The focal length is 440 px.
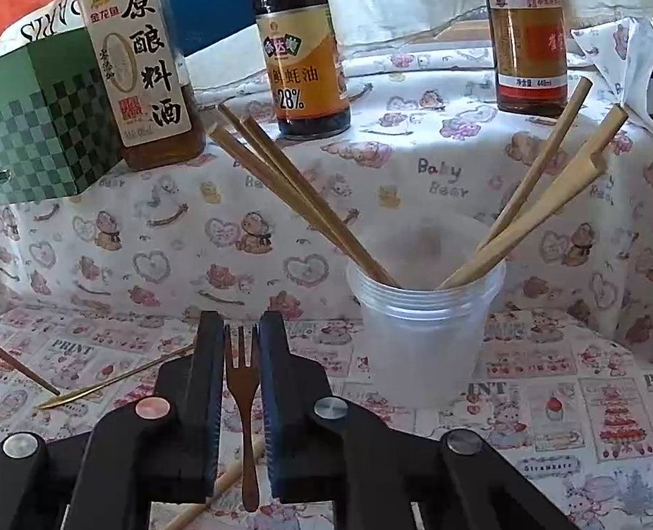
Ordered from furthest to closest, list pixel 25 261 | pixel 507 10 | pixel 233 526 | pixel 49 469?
pixel 25 261 > pixel 507 10 > pixel 233 526 > pixel 49 469

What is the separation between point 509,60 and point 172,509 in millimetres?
385

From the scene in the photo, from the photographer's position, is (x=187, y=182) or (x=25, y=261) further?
(x=25, y=261)

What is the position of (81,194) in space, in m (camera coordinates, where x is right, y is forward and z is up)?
(-0.199, 0.309, 0.055)

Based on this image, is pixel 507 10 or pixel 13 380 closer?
pixel 507 10

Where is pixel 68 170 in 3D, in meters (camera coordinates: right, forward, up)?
(-0.204, 0.294, 0.072)

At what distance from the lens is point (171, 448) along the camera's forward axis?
2.77 inches

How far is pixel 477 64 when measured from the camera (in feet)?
1.17

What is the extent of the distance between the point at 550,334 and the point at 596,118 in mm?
170

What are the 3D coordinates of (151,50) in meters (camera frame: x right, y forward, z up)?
(-0.127, 0.276, 0.161)

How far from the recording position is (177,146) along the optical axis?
32.2 centimetres

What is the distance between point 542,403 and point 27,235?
0.48 metres

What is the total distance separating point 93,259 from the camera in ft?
1.18

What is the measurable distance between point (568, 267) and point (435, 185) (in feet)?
0.46

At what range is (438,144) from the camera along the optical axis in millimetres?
283

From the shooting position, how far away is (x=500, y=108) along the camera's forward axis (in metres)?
0.32

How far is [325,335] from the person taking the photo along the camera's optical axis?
0.36 m

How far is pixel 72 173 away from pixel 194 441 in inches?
12.01

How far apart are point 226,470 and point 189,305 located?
171mm

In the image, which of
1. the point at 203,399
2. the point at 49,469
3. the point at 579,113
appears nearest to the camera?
the point at 49,469

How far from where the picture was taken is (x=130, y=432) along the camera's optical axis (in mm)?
67

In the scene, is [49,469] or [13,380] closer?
[49,469]

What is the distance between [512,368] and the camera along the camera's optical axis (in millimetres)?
297
